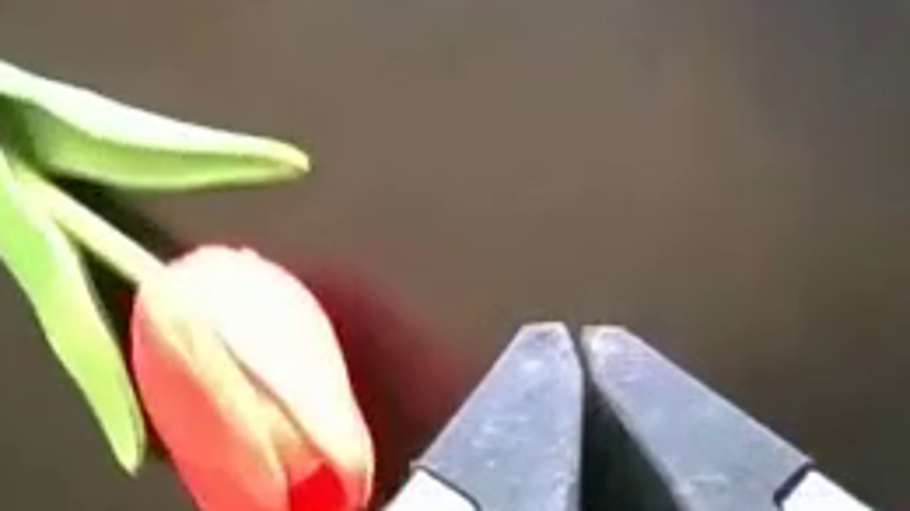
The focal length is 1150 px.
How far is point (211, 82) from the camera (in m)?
0.20
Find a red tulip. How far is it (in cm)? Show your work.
Position in the image: (236, 351)
Endpoints: (170, 454), (346, 366)
Span in the image = sqrt((346 - 170)^2 + (454 - 366)^2) = 197 px
Real span ≈ 2.8 cm
Distance = focal length * real span / span in the image = 1150 * 2.8 / 197 = 16.3 cm
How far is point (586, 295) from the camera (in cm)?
17.4
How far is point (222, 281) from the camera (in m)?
0.17
